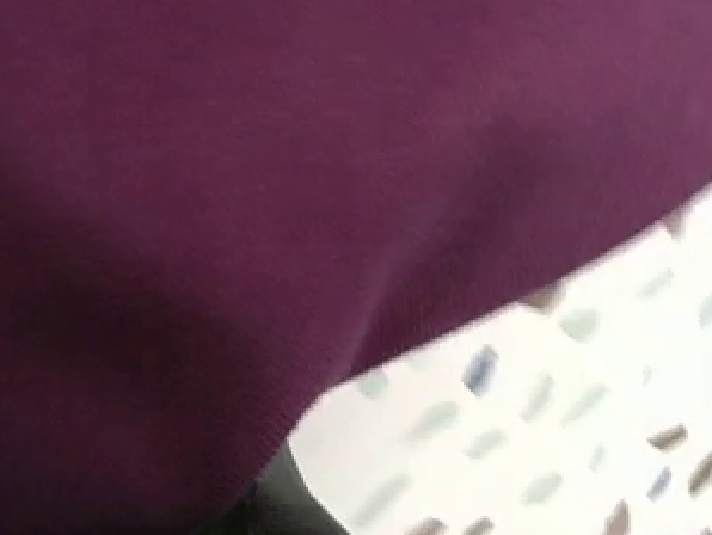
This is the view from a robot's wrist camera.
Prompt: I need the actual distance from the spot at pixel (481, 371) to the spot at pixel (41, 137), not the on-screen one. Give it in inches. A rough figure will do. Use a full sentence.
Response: The straight-line distance between the spot at pixel (481, 371) and the spot at pixel (41, 137) is 5 in.

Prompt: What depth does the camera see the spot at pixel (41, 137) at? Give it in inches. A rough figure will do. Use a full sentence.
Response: The distance between the lens and the spot at pixel (41, 137) is 4 in.

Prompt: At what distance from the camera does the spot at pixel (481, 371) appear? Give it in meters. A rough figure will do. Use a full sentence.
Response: The distance from the camera to the spot at pixel (481, 371) is 0.21 m.

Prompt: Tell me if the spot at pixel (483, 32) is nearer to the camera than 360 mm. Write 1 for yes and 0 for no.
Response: 1

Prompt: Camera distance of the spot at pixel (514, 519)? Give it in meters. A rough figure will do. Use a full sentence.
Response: The spot at pixel (514, 519) has a depth from the camera of 0.25 m.

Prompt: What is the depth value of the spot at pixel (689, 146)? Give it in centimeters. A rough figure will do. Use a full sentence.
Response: The camera sees the spot at pixel (689, 146) at a depth of 19 cm.

